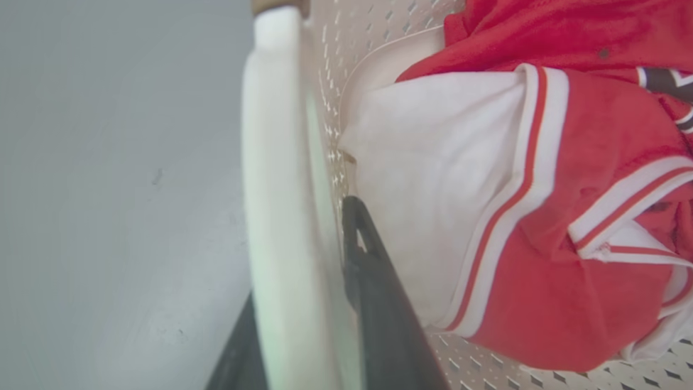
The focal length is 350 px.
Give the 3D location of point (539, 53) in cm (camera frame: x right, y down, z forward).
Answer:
(10.1, -7.4, 18.1)

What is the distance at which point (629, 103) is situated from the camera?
161mm

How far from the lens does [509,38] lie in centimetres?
17.4

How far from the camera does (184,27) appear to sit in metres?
0.265

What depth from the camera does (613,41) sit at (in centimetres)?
17.4

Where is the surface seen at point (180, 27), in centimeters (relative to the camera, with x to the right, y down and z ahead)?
(-13.0, -13.2, 26.5)

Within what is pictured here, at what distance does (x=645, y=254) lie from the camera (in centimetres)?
17.0

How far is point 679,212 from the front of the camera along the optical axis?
0.180 m

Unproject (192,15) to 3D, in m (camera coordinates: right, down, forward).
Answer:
(-0.121, -0.141, 0.266)

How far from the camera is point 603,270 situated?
170 mm

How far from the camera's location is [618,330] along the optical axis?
0.171 m

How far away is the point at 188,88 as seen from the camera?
0.266 m
